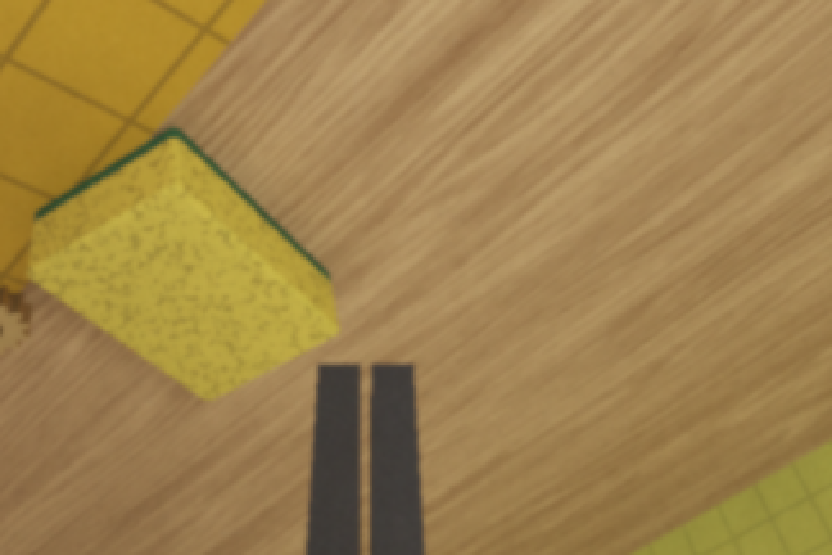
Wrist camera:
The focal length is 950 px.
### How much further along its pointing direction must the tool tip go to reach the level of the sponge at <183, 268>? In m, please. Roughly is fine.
Roughly 0.21 meters.

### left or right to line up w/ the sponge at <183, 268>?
Left, judging by the image.

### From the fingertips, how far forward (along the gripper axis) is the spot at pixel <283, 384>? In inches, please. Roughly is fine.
Something like 11 inches.

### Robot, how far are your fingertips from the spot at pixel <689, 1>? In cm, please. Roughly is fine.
Something like 30 centimeters.

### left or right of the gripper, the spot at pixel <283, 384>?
It's left for the spot at pixel <283, 384>.

